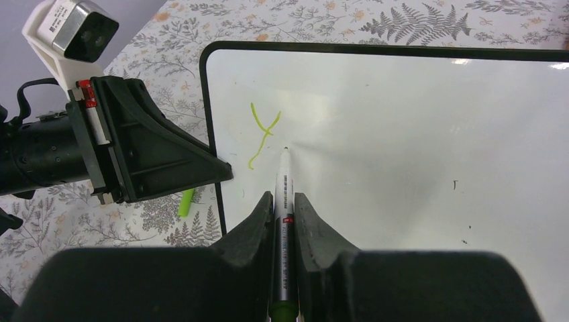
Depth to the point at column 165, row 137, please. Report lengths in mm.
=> Its depth is about 237 millimetres.
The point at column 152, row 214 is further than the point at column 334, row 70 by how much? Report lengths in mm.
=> My estimate is 189 millimetres.
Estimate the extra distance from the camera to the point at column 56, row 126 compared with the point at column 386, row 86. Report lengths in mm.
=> Roughly 36 millimetres.
